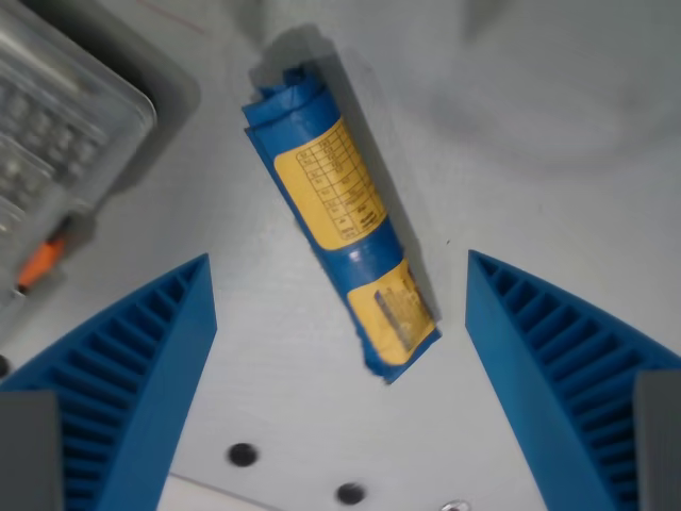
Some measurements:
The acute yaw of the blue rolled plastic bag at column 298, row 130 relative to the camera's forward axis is 20°.
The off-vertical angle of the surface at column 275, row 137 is 63°.
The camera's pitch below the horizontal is 65°.
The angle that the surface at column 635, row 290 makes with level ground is 0°.
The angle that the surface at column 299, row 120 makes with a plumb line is 84°.
